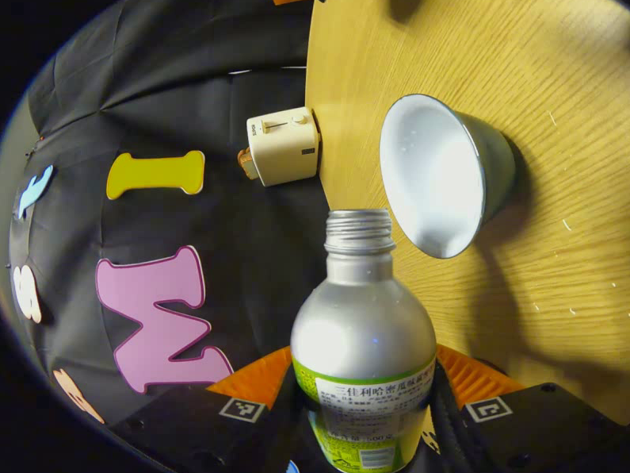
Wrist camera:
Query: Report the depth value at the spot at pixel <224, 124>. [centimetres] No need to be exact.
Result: 72 cm
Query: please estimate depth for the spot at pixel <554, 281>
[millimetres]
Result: 85 mm
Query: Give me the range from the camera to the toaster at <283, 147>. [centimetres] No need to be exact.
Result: 54 cm
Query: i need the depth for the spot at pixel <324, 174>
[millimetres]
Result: 639 mm
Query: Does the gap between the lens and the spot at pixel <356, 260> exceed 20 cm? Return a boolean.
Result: False
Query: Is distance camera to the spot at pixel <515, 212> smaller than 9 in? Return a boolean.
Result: True
